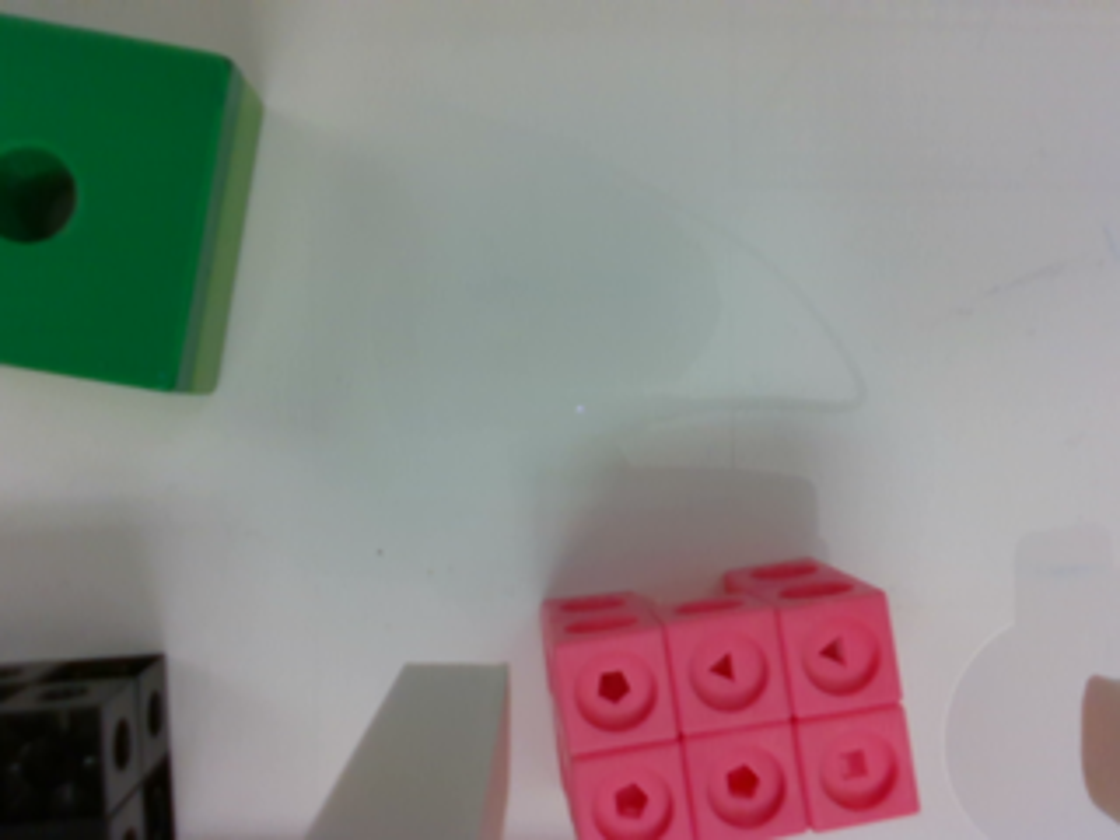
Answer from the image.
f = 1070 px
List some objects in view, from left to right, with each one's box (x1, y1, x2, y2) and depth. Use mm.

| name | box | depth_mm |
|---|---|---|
| green square block | [0, 14, 262, 392] | 180 |
| black cube block | [0, 654, 175, 840] | 174 |
| pink cube block | [546, 602, 679, 756] | 180 |
| pink cube block | [570, 742, 693, 840] | 180 |
| pink cube block | [658, 595, 791, 735] | 181 |
| pink cube block | [686, 724, 808, 840] | 183 |
| pink cube block | [724, 556, 858, 598] | 204 |
| pink cube block | [770, 578, 903, 718] | 183 |
| pink cube block | [794, 707, 920, 830] | 184 |

